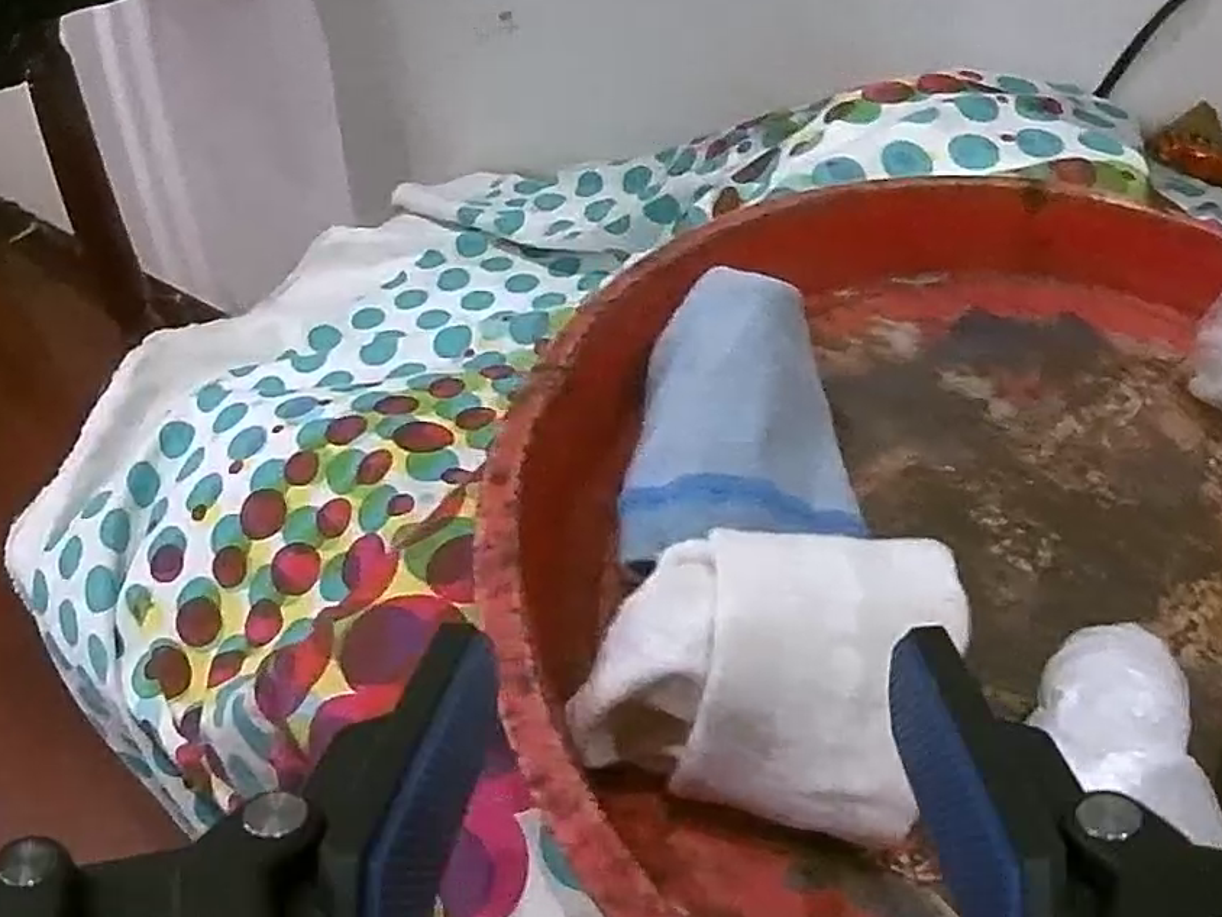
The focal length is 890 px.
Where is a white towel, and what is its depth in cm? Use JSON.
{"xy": [742, 672], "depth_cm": 15.0}
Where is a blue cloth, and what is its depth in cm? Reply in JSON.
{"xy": [733, 412], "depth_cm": 21.4}
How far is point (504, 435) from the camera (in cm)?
21.0
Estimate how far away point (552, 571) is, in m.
0.204
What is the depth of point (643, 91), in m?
0.619
